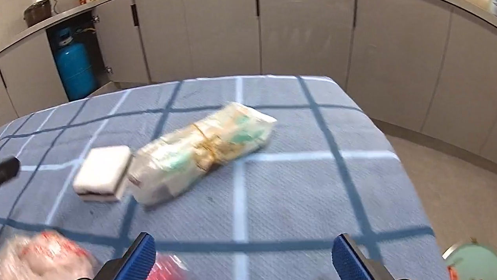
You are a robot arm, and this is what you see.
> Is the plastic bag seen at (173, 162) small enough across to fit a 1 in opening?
no
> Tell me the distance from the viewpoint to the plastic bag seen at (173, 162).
About 20.4 cm from the camera.
